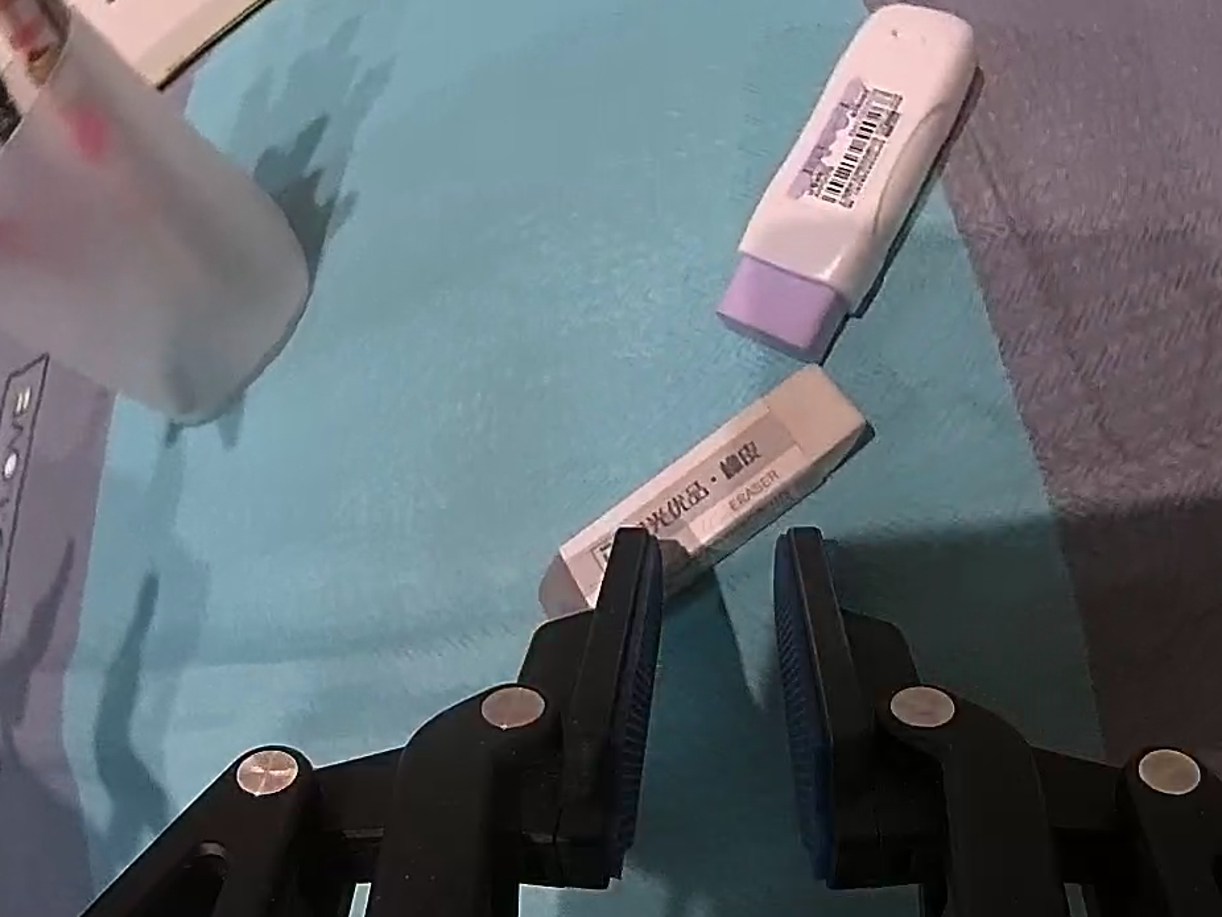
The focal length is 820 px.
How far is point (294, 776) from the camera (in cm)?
6.1
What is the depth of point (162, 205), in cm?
15.1
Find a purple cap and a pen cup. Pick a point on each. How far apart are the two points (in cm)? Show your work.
Purple cap: pixel (776, 306), depth ~ 14.3 cm
Pen cup: pixel (108, 235), depth ~ 14.0 cm
Offset across the image ~ 14.4 cm
Depth offset = 14.3 - 14.0 = 0.3 cm
Straight-line distance = sqrt(offset across the image**2 + depth offset**2) = sqrt(14.4**2 + 0.3**2) = 14.4 cm
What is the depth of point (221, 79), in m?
0.27
